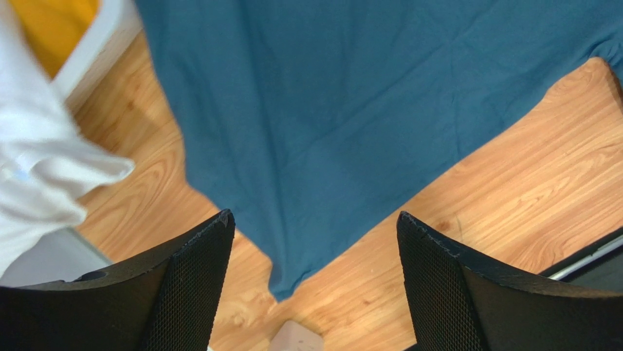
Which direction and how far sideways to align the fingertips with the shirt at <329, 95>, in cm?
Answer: right 1.2 centimeters
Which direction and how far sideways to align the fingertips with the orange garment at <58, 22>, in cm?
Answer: left 23.9 centimeters
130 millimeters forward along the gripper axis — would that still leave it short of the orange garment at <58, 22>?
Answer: yes
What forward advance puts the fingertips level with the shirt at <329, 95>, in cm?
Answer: 18.4 centimeters
